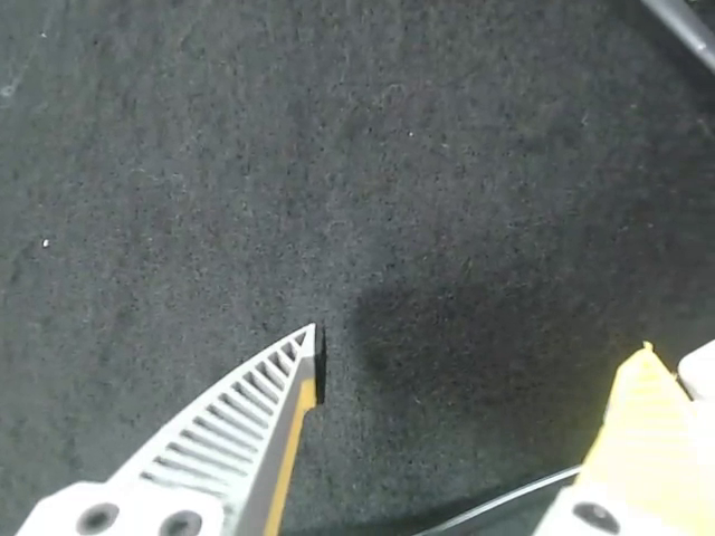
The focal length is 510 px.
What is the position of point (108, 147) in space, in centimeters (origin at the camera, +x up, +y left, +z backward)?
(3.5, 7.3, -15.6)

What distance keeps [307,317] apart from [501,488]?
6.6 cm

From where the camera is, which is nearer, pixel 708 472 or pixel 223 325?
pixel 708 472

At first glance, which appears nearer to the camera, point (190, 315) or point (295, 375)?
point (295, 375)

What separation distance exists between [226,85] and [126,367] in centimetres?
8.9

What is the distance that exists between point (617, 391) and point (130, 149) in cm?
14.4

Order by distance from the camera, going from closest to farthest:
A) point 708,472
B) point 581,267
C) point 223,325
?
point 708,472 → point 581,267 → point 223,325

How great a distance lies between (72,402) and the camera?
160 millimetres

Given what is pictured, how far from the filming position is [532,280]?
0.126m

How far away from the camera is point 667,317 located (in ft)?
0.392

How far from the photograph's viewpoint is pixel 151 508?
0.237 feet

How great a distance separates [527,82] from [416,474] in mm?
104

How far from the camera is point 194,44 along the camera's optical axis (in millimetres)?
149

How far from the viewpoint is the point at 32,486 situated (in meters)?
0.164

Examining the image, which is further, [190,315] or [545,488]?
[190,315]

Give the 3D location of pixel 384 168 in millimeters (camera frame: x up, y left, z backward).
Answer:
(25, -10, -135)

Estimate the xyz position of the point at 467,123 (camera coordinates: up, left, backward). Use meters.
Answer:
(0.036, -0.031, -0.130)

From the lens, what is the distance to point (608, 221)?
4.81 inches

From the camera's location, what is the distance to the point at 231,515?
74mm

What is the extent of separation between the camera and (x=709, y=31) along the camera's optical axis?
4.60 inches

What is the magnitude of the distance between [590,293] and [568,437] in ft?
0.117

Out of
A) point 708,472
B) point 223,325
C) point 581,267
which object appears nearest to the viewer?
point 708,472

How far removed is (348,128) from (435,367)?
0.222 ft
